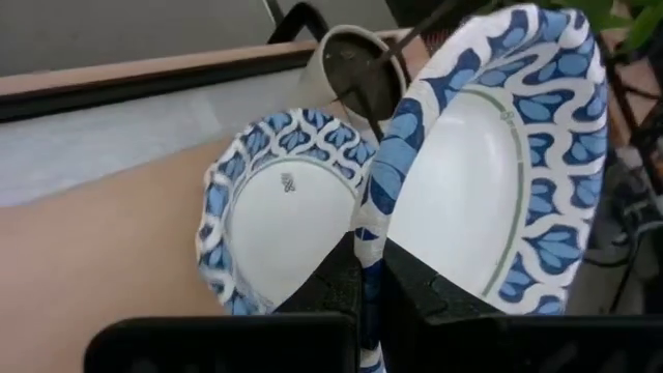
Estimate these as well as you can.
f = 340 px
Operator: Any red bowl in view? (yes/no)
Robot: No
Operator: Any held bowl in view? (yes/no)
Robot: Yes
